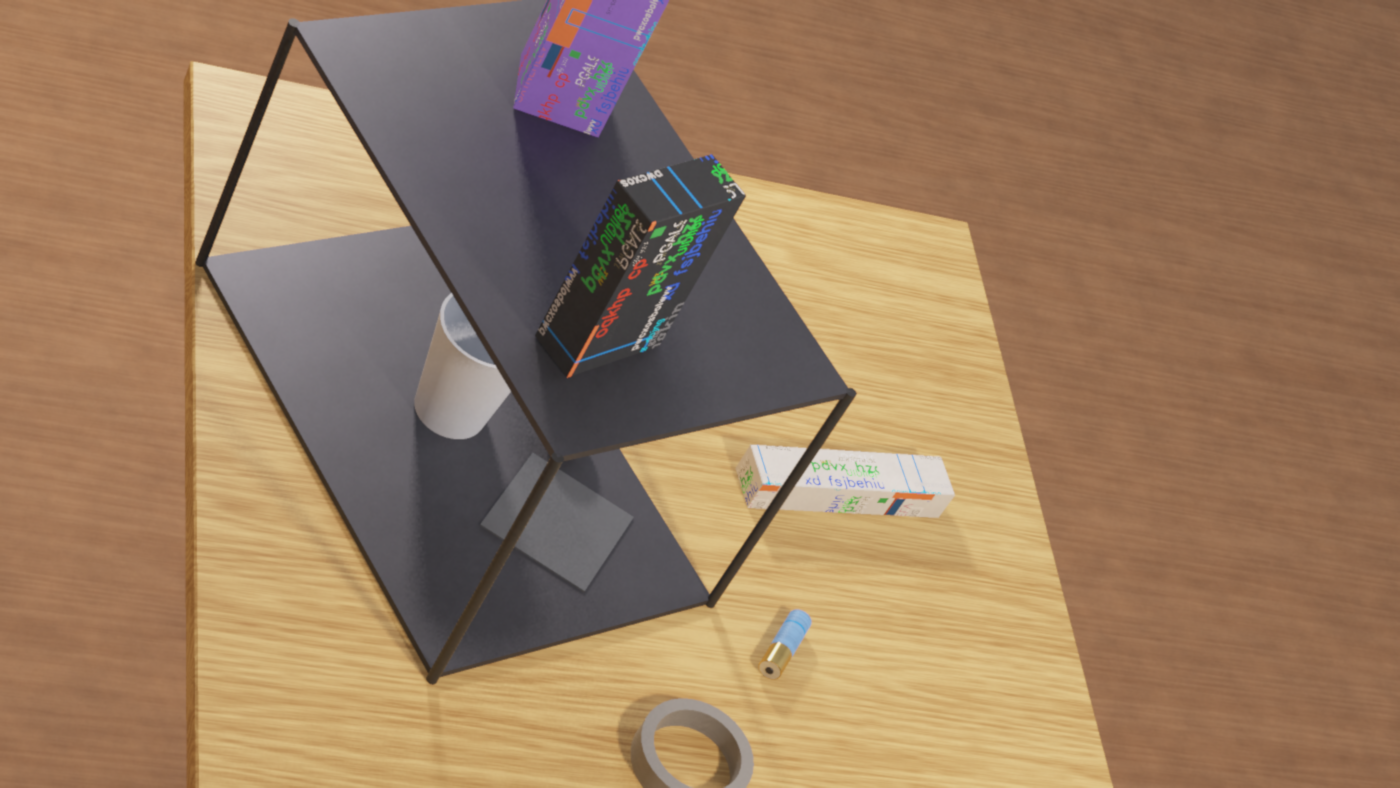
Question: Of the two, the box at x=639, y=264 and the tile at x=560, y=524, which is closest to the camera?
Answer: box

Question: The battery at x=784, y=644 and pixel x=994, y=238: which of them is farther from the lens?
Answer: pixel x=994, y=238

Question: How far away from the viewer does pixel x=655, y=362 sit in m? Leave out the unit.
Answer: 2.06

